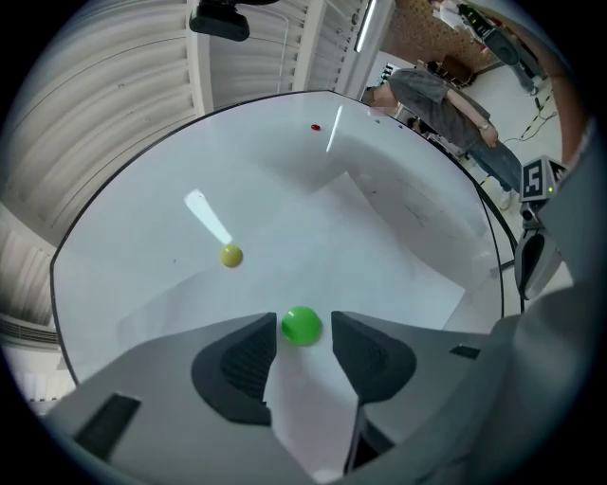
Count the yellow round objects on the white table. One
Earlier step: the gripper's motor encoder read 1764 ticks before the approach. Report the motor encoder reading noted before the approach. 1764 ticks
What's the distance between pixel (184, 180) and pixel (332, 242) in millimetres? Roughly 227 mm
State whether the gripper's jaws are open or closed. The gripper's jaws are open.
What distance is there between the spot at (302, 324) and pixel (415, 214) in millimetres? Roughly 235 mm
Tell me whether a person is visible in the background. Yes, a person is visible near the table.
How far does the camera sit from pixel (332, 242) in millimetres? Roughly 155 mm
